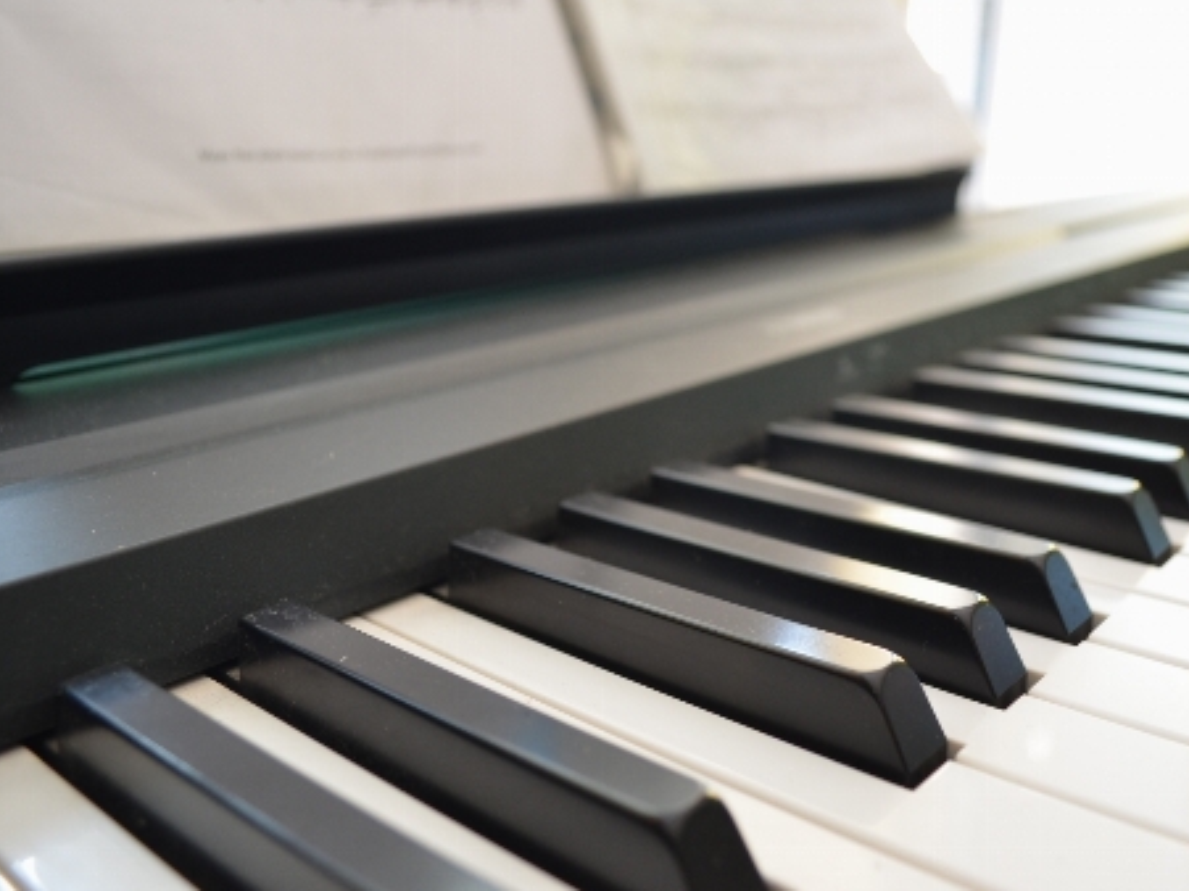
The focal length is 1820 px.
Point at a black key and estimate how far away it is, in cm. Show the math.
Position in the image: (707, 652)
Opposite edges: (454, 557), (945, 742)
Apparent size = √((945 − 454)² + (742 − 557)²) = 525 px
Physical size ≈ 7.6 cm
Distance from the camera = focal length × physical size / apparent size = 1820 × 7.6 / 525 = 26.3 cm
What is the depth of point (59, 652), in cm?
24.7
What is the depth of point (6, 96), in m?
0.321
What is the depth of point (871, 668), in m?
0.249
